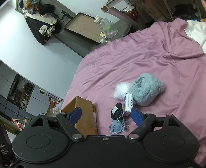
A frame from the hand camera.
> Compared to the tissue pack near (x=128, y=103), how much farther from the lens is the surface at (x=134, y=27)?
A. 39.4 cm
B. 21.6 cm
A
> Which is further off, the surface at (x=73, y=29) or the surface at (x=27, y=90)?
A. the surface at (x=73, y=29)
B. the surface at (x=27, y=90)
B
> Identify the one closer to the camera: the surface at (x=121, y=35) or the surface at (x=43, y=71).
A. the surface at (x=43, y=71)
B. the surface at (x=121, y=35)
B
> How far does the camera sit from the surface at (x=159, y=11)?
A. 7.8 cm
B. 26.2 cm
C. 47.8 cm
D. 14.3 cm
C
